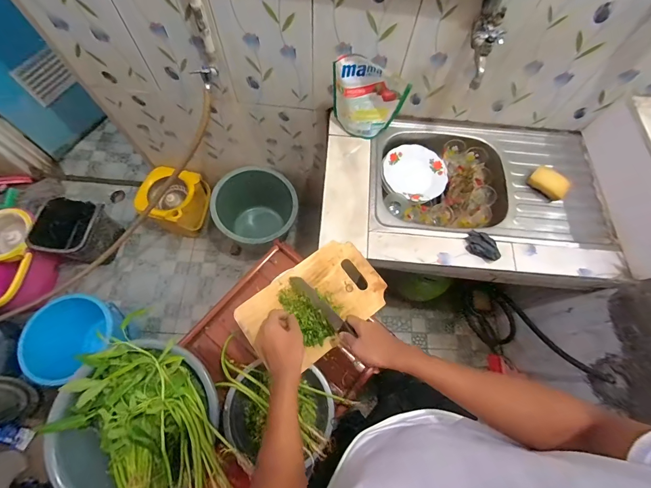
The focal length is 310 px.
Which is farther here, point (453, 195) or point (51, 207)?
point (51, 207)

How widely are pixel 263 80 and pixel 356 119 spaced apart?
0.298 meters

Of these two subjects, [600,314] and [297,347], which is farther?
[600,314]

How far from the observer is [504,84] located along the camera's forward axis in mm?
870

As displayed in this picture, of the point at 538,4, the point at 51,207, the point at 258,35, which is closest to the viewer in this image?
the point at 538,4

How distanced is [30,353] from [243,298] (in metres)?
0.852

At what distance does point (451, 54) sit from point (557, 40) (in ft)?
0.774

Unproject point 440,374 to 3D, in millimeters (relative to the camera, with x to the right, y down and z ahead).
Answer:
(163, 186, 440)

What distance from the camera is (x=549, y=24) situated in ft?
2.311

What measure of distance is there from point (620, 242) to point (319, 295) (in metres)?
0.867

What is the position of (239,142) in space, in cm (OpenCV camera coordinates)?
(-33.7, -39.7, 120.9)

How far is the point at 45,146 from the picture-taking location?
1575mm

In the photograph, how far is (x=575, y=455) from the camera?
279 millimetres

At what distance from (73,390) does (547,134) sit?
1439mm

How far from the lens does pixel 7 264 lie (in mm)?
1378

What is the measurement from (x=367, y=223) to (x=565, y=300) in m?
0.740

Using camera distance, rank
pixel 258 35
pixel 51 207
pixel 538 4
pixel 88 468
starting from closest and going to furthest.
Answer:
pixel 88 468 → pixel 538 4 → pixel 258 35 → pixel 51 207

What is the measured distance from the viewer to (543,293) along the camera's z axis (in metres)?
1.095

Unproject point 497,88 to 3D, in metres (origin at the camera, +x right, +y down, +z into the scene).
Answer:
(0.488, -0.442, 0.879)

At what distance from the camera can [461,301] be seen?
4.760 ft

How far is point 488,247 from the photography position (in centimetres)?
80.7

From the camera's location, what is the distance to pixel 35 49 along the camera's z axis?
1.343 metres

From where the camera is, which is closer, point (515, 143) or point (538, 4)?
point (538, 4)
